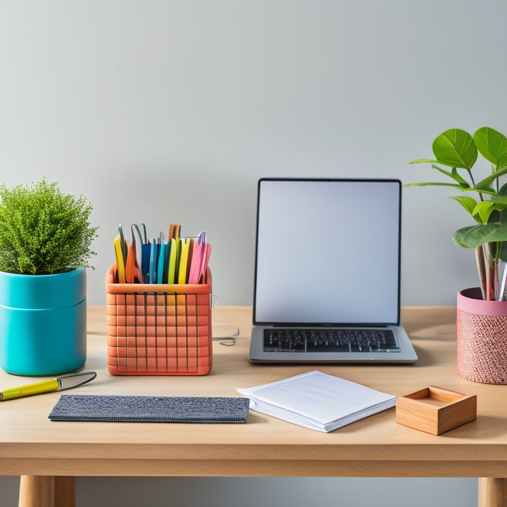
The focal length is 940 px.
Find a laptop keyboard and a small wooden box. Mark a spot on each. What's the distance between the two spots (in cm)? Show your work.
Laptop keyboard: at (330, 340), depth ≈ 168.3 cm
Small wooden box: at (435, 410), depth ≈ 132.0 cm
Difference in the image plane ≈ 13.4 cm
Depth difference = 168.3 − 132.0 = 36.3 cm
Straight-line distance = √(difference in the image plane² + depth difference²) = √(13.4² + 36.3²) = 38.7 cm
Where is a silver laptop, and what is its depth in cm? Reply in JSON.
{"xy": [329, 272], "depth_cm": 181.5}
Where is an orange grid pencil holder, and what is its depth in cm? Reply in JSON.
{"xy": [158, 328], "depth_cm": 154.6}
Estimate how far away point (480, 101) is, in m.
1.898
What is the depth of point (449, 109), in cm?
190.0
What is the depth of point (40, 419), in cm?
138.3
